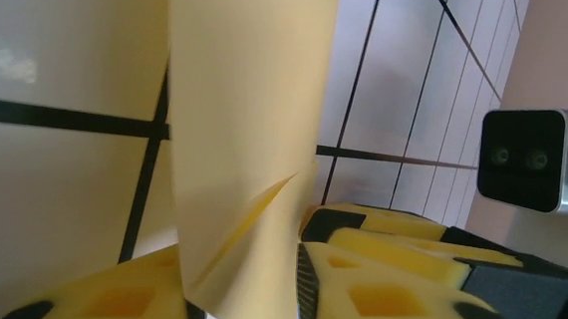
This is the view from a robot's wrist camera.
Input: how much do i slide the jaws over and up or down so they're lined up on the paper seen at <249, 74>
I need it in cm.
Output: Move 0.1 cm to the left and 3.7 cm up.
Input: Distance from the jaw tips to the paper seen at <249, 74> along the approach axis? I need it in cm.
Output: Something like 2.7 cm.
